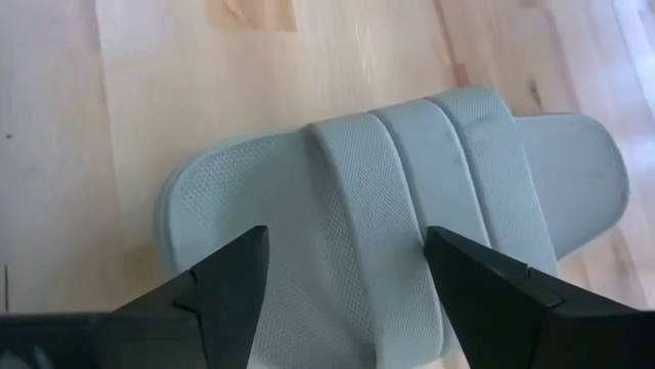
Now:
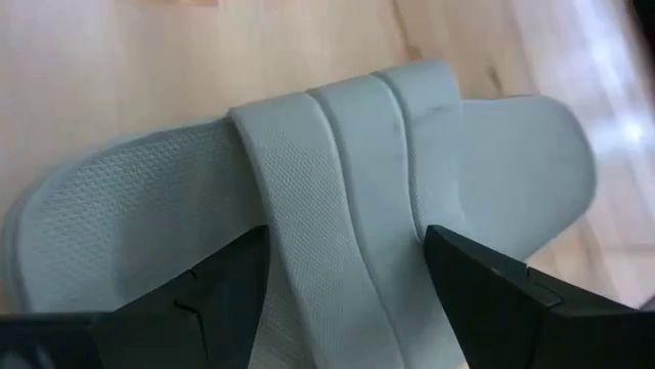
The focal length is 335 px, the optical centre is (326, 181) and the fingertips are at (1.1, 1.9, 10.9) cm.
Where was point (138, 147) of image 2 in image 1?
[240, 149]
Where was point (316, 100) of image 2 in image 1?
[380, 120]
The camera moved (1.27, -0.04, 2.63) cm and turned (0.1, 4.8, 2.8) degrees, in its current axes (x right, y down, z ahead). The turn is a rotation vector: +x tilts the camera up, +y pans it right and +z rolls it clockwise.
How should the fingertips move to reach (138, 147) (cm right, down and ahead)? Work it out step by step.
Same point in image 1: (240, 149)
Lens distortion: small
With the camera's turn undone = (240, 149) rotated by (-0.1, -4.8, -2.8) degrees = (208, 154)
Parallax in x = 208 - 138 = 70 px
Pixels from centre = 208 - 326 = -118 px
Depth = (focal length × move right - pixels from centre × move ahead) / parallax = (335 × 1.27 - (-118) × 2.63) / 70 = (425.45 - (-310.34)) / 70 = 735.79 / 70 = 10.5 cm
Right of the camera = (x - centre x) × depth / focal length = (138 - 326) × 10.5 / 335 = -5.9 cm
Down from the camera = (y - centre y) × depth / focal length = (147 - 181) × 10.5 / 335 = -1.1 cm
Offset = (right, down, depth) - fingertips = (-5.9, -1.1, 10.5) - (1.1, 1.9, 10.9) = (-7.0, -3.0, -0.4) cm
If I closed now, would that point be between the fingertips? no
